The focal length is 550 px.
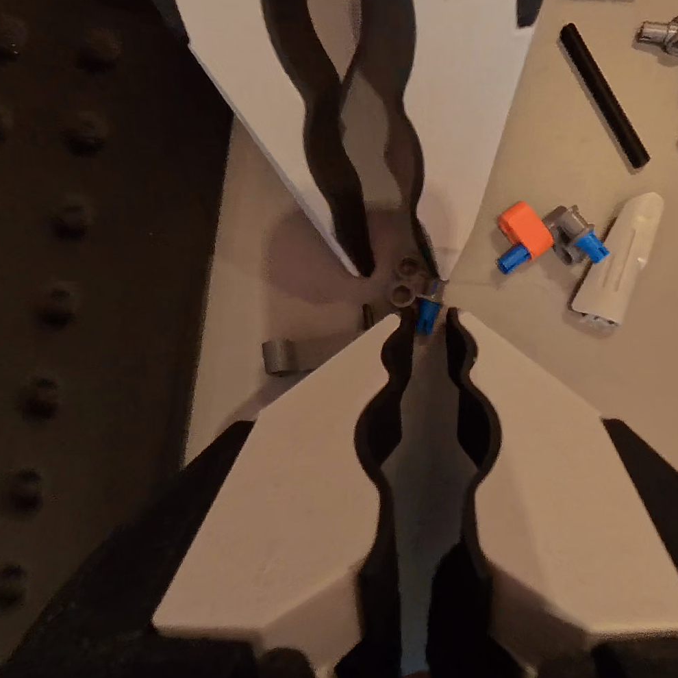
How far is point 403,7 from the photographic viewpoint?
16.7 centimetres

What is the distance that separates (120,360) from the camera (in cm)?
14.5

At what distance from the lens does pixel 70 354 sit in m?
0.14

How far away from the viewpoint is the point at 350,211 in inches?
5.52

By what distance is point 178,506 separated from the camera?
8.1cm

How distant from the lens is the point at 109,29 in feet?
0.51

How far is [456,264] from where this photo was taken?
14.0cm

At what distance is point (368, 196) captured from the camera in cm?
16.2

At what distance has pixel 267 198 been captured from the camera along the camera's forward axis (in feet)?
0.55
